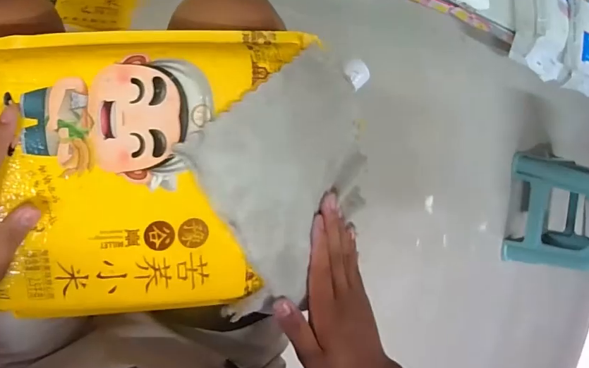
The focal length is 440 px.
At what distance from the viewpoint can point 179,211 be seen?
0.323 metres

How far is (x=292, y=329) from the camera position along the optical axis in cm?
36.9

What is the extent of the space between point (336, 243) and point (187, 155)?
0.537 feet

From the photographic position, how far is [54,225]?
0.934ft

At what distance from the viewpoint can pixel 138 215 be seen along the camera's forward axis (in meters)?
0.309

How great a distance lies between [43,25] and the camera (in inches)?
11.58

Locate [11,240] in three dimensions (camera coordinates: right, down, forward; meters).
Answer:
(-0.197, 0.042, 0.257)

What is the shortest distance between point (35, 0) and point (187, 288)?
0.276 metres

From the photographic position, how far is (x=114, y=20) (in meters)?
0.723

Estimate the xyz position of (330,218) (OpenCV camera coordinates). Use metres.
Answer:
(0.033, 0.030, 0.391)

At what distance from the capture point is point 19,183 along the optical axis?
26.5 cm

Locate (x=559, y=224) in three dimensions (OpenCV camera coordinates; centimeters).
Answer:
(119.6, 17.5, 166.0)

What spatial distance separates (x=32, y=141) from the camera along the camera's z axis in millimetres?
264

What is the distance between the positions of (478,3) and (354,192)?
0.840m

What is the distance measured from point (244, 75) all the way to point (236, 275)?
0.164 meters

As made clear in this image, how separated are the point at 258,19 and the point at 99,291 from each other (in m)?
0.278

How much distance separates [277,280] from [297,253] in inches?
1.14

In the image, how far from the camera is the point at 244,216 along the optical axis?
0.342m
